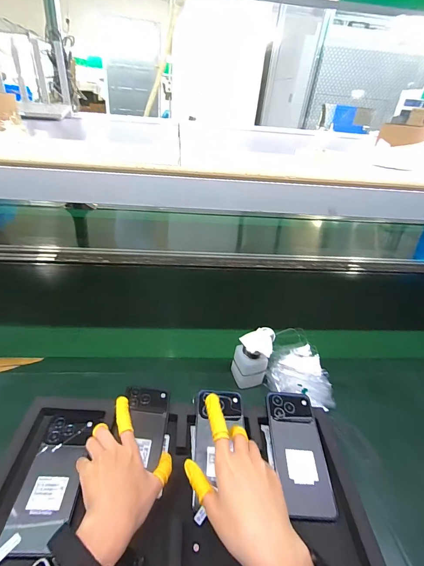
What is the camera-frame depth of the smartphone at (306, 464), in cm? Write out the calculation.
Edge pixels: (282, 393), (313, 520)
Real size parallel to the image plane ≈ 19.9 cm
Size in pixels = √((313 − 282)² + (520 − 393)²) = 131 px
Focal length ≈ 290 px
Distance = focal length × real size / size in pixels = 290 × 19.9 / 131 = 44.1 cm
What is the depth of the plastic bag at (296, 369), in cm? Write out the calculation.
Edge pixels: (277, 333), (334, 408)
Real size parallel to the image plane ≈ 19.9 cm
Size in pixels = √((334 − 277)² + (408 − 333)²) = 94 px
Distance = focal length × real size / size in pixels = 290 × 19.9 / 94 = 61.4 cm
